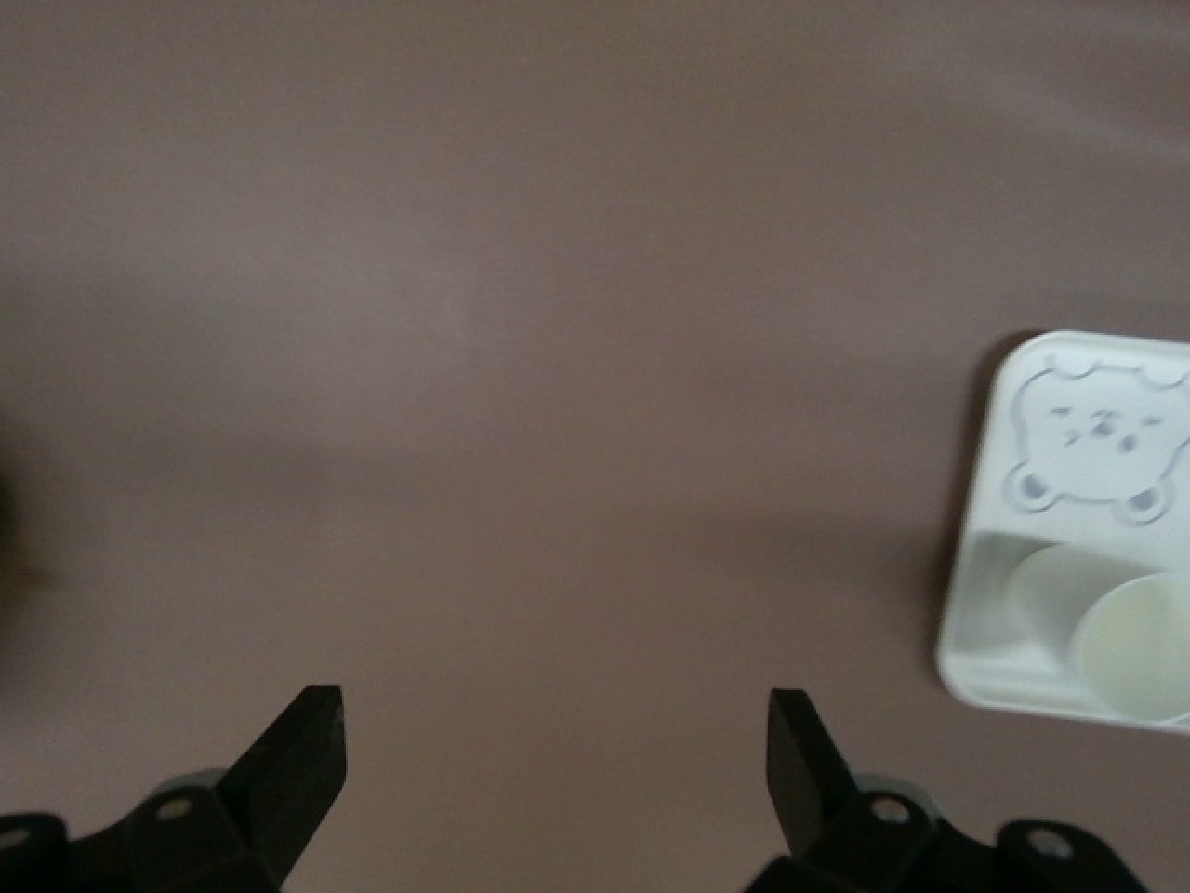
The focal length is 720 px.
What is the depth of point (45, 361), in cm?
43.2
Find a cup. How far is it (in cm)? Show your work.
Location: (1109, 614)
Edge pixels: (1088, 691), (1119, 561)
Size in the image = sqrt((1119 - 1088)**2 + (691 - 561)**2) = 134 px
Physical size ~ 6.5 cm
Depth = focal length * physical size / size in the image = 720 * 6.5 / 134 = 34.9 cm
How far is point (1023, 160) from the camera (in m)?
0.388
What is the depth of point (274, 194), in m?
0.410
